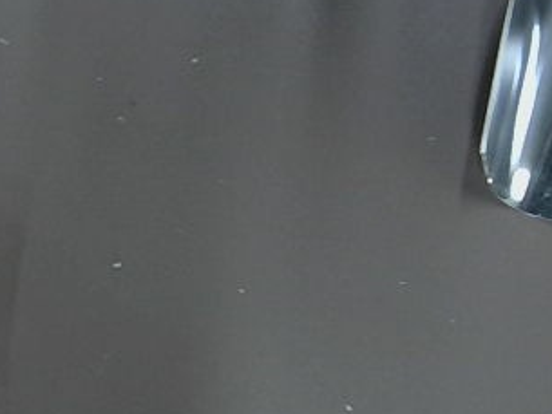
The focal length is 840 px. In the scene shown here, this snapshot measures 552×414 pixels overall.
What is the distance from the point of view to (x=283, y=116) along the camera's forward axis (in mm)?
369

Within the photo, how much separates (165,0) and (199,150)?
0.225 ft

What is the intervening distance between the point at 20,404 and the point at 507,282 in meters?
0.217

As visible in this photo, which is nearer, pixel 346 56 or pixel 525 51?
pixel 525 51

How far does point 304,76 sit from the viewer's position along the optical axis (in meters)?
0.370

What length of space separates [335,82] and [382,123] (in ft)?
0.090

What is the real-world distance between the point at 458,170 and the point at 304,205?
2.69 inches

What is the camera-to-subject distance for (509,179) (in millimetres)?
356

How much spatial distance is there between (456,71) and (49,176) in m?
0.184

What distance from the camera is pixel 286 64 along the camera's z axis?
371 mm

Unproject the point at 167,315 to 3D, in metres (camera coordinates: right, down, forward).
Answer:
(-0.047, 0.047, 0.361)

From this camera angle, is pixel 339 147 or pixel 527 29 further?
pixel 339 147

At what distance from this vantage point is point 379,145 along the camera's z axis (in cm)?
36.9

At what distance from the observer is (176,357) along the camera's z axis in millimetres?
360

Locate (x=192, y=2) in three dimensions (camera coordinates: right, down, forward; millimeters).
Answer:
(-37, -90, 371)

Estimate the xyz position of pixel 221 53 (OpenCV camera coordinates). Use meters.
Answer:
(-0.024, -0.068, 0.370)

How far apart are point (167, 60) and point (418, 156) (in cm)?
11.8

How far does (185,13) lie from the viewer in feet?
1.217

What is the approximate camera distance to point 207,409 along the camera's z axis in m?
0.359

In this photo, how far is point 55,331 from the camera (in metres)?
0.359

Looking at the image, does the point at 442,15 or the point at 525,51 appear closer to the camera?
the point at 525,51
